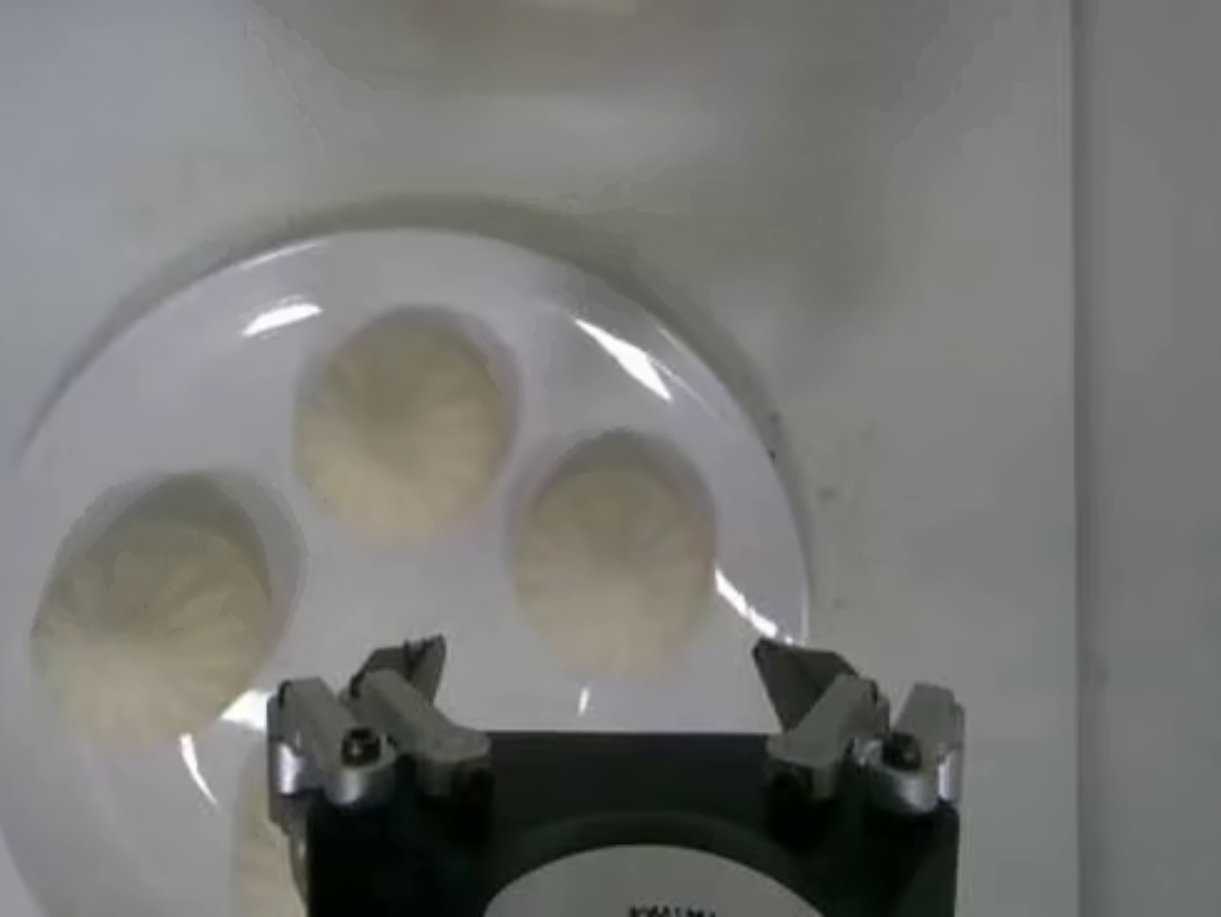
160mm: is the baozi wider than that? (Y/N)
N.

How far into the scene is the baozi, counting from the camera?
Close to 341mm.

